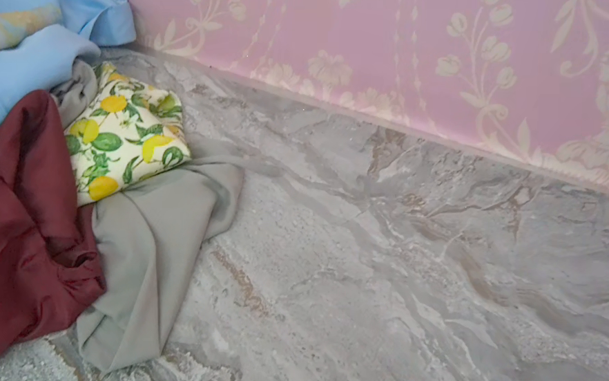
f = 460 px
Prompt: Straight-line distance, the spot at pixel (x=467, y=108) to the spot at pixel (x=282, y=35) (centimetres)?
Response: 21.1 centimetres.

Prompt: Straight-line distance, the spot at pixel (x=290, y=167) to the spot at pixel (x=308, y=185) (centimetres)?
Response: 2.7 centimetres.

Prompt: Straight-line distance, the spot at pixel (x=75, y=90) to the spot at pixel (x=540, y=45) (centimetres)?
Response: 41.4 centimetres.

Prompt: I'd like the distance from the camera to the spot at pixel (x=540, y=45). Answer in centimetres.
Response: 44.9 centimetres.

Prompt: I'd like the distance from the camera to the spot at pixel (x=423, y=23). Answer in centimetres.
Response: 47.1 centimetres.

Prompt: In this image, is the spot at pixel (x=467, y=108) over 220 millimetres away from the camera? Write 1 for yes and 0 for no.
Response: 1

